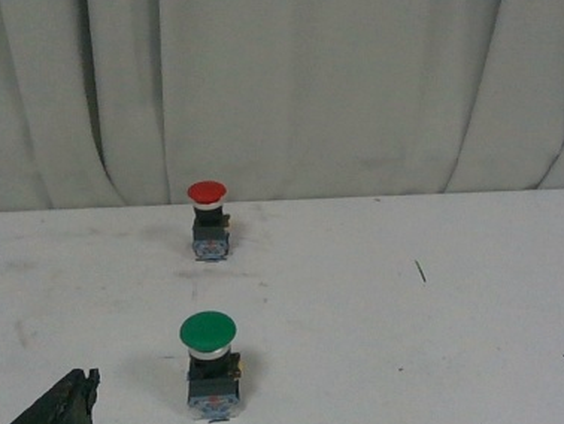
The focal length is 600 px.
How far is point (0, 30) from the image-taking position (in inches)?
22.87

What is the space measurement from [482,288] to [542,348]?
87mm

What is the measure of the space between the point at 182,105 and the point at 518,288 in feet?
1.248

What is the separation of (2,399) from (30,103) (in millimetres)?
312

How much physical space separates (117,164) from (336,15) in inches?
11.32

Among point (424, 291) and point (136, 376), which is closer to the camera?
point (136, 376)

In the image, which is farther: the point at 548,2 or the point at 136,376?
the point at 548,2

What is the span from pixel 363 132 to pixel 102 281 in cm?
32.2

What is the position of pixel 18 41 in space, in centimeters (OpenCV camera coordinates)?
(-25.5, -16.6, 57.3)

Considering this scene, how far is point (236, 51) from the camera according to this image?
0.605 metres

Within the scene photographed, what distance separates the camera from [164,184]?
694mm

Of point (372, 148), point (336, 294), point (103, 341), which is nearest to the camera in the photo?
point (103, 341)

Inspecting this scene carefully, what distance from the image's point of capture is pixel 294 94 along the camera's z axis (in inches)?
25.07

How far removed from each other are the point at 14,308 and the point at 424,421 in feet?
1.226

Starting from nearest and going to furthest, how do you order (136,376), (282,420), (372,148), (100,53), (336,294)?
(282,420) < (136,376) < (336,294) < (100,53) < (372,148)

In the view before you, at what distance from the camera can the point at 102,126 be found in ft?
2.085

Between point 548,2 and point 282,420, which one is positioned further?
point 548,2

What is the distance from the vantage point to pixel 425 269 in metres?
0.587

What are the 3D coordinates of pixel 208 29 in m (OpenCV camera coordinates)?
(-0.073, -0.179, 0.588)

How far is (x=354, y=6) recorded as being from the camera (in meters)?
0.589

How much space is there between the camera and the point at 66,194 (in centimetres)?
69.0

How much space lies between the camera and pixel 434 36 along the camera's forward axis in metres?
0.614

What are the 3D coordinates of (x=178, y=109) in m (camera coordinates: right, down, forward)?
(-0.110, -0.108, 0.632)
